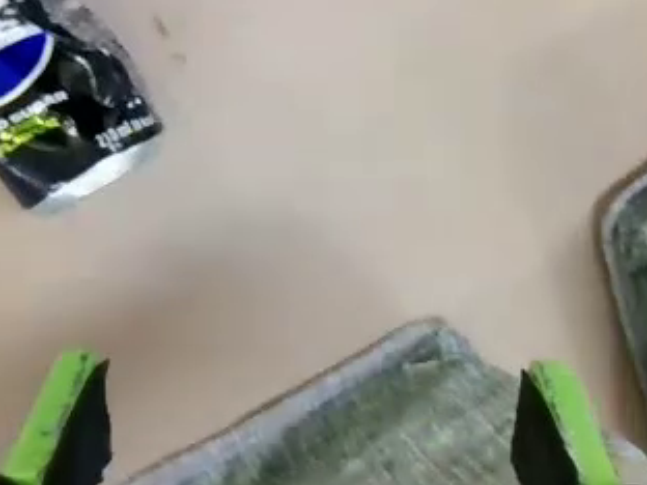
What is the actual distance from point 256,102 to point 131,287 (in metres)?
0.08

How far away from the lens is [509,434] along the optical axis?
0.795 ft

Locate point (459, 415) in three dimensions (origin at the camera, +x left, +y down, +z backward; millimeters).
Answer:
(-49, 62, -264)

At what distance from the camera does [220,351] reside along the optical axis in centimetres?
29.0

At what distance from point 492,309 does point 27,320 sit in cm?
19.7

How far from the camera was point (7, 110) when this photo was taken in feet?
0.69

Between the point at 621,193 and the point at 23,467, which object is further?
the point at 621,193

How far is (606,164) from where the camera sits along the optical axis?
0.34 metres

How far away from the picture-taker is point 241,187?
0.926ft

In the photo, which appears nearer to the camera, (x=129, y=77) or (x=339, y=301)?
(x=129, y=77)

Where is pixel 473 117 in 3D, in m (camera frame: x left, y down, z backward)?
(-0.065, -0.053, -0.314)

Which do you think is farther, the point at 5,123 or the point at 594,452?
the point at 5,123

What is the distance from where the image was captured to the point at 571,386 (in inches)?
5.12

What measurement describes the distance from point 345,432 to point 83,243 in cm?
12.1

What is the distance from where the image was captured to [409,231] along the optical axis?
31.1 centimetres

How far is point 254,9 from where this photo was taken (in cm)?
27.3

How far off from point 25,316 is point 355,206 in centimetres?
13.5

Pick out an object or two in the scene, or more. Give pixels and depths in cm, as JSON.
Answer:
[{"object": "black can", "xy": [21, 40], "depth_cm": 20.8}]
